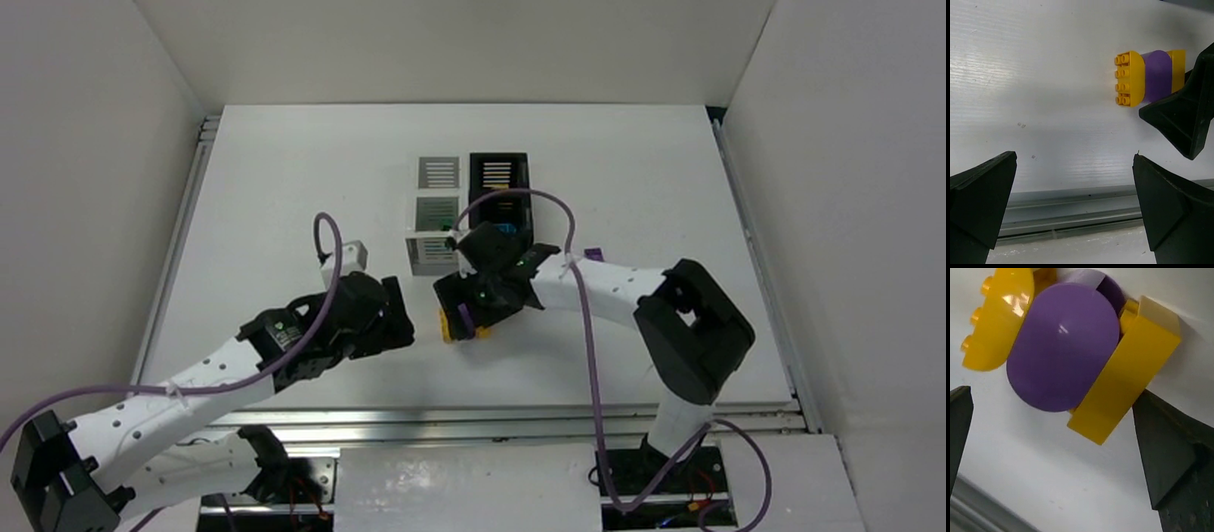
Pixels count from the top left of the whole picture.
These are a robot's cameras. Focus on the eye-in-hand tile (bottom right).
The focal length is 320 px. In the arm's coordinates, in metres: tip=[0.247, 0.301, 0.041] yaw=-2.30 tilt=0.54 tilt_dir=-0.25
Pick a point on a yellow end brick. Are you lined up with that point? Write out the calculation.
Yellow end brick: pixel (1126, 372)
Where the gripper would land: (1050, 394)
Offset right in the picture ≈ 0.034 m
Offset up in the picture ≈ 0.019 m
Picture right, in the arm's axes = (cos(yaw), sin(yaw)) = (cos(-2.30), sin(-2.30)) = (-0.666, -0.746)
Picture up, in the arm's axes = (-sin(yaw), cos(yaw)) = (0.746, -0.666)
Move = offset right × picture right + offset up × picture up = 0.034 × (-0.666, -0.746) + 0.019 × (0.746, -0.666) = (-0.008, -0.038) m
Target = tip + move = (0.247, 0.301) + (-0.008, -0.038) = (0.239, 0.263) m
Distance to move = √((-0.008)² + (-0.038)²) = 0.039 m
Lined up (within 0.02 m)? 0.039 ≥ 0.02, so no
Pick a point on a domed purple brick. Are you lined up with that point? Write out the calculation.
Domed purple brick: pixel (1059, 351)
Where the gripper would land: (1050, 394)
Offset right in the picture ≈ 0.006 m
Offset up in the picture ≈ 0.026 m
Picture right, in the arm's axes = (cos(yaw), sin(yaw)) = (cos(-2.30), sin(-2.30)) = (-0.666, -0.746)
Picture up, in the arm's axes = (-sin(yaw), cos(yaw)) = (0.746, -0.666)
Move = offset right × picture right + offset up × picture up = 0.006 × (-0.666, -0.746) + 0.026 × (0.746, -0.666) = (0.015, -0.022) m
Target = tip + move = (0.247, 0.301) + (0.015, -0.022) = (0.262, 0.279) m
Distance to move = √(0.015² + (-0.022)²) = 0.027 m
Lined up (within 0.02 m)? 0.027 ≥ 0.02, so no
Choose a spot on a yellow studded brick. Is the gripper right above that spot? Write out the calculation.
Yellow studded brick: pixel (1000, 303)
Where the gripper would land: (1050, 394)
Offset right in the picture ≈ -0.019 m
Offset up in the picture ≈ 0.044 m
Picture right, in the arm's axes = (cos(yaw), sin(yaw)) = (cos(-2.30), sin(-2.30)) = (-0.666, -0.746)
Picture up, in the arm's axes = (-sin(yaw), cos(yaw)) = (0.746, -0.666)
Move = offset right × picture right + offset up × picture up = -0.019 × (-0.666, -0.746) + 0.044 × (0.746, -0.666) = (0.045, -0.015) m
Target = tip + move = (0.247, 0.301) + (0.045, -0.015) = (0.292, 0.286) m
Distance to move = √(0.045² + (-0.015)²) = 0.047 m
Lined up (within 0.02 m)? 0.047 ≥ 0.02, so no
